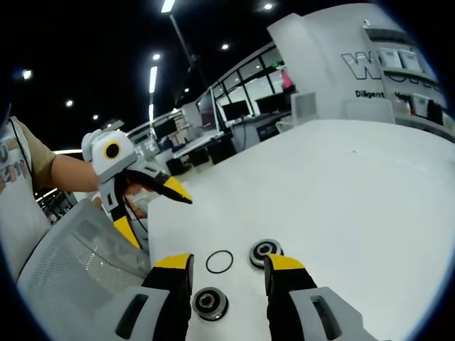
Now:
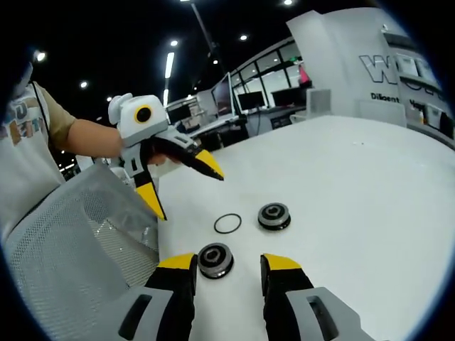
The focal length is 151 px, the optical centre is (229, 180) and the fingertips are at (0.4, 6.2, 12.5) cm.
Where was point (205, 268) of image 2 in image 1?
[201, 313]
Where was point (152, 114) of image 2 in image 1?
[120, 149]
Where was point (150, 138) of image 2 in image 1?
[122, 171]
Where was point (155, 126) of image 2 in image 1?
[124, 159]
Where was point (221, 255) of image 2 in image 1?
[215, 300]
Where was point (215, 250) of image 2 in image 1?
[209, 295]
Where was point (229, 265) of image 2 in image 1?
[225, 308]
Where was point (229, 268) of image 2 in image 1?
[224, 311]
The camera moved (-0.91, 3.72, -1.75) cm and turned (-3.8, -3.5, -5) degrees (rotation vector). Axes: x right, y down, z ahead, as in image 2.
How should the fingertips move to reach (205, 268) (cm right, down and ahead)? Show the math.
Same point in image 1: (201, 313)
Lens distortion: too large to triangulate
Depth by eye ≈ 13.9 cm
Right of the camera ≈ -2.5 cm
Down from the camera ≈ 9.4 cm
Offset = (right, down, depth) − fingertips = (-2.5, 9.4, 13.9) − (0.4, 6.2, 12.5) = (-2.9, 3.2, 1.4) cm
Would closing now pinch that exact spot? no
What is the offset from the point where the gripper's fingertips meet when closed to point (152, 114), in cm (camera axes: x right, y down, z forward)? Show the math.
Same point in image 1: (120, 149)
Lens distortion: too large to triangulate
Depth by eye ≈ 18.3 cm
Right of the camera ≈ -11.2 cm
Down from the camera ≈ -9.6 cm
Offset = (right, down, depth) − fingertips = (-11.2, -9.6, 18.3) − (0.4, 6.2, 12.5) = (-11.6, -15.8, 5.8) cm
Would closing now pinch that exact spot? no
